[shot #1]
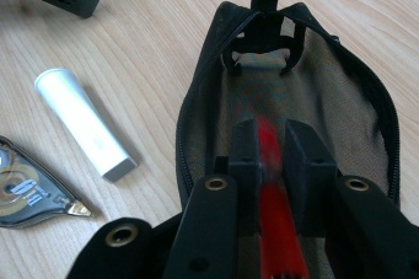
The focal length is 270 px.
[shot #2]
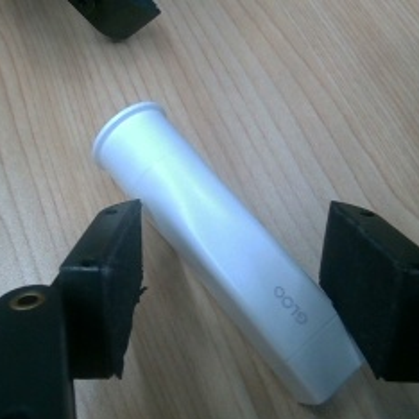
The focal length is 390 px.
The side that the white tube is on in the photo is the right.
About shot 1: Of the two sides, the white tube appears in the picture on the left.
